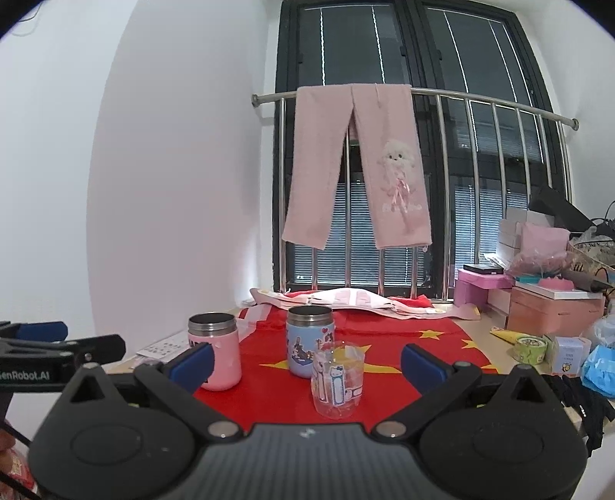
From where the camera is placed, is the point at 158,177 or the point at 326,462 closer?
the point at 326,462

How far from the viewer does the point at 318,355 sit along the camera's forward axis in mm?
369

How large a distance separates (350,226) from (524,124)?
1010 mm

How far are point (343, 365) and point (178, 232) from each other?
1.871 feet

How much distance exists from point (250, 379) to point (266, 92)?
4.238 ft

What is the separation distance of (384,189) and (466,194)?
38.6 centimetres

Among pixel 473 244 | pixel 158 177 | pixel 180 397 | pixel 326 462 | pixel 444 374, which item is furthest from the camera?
pixel 473 244

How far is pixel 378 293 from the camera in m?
1.104

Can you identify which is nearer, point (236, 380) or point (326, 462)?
point (326, 462)

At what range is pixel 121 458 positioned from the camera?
3.9 cm

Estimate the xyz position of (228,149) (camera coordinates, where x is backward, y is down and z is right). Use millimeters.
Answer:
(-919, -464, -287)

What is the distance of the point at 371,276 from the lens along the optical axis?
114.6 cm

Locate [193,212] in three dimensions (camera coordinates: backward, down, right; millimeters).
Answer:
(-756, -192, -331)

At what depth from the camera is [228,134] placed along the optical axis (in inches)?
35.76

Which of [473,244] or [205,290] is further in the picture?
[473,244]

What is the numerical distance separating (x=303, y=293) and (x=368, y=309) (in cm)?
30.0

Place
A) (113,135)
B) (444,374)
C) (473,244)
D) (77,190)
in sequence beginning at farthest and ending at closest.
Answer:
(473,244)
(113,135)
(77,190)
(444,374)

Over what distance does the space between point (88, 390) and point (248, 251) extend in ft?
3.640

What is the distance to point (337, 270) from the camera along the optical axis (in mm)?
1169

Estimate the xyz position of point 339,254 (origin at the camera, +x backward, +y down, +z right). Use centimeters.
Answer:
(-115.6, -10.2, 12.1)

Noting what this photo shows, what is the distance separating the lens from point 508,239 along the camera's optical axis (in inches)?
33.54

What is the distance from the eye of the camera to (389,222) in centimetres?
96.6

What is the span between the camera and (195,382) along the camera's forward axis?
112mm
